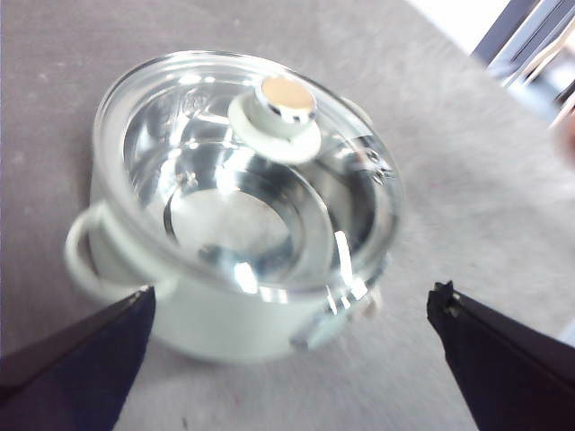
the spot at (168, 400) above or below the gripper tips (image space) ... below
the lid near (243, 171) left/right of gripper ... left
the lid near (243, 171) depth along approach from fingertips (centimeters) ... 30
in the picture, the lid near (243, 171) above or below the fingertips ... above
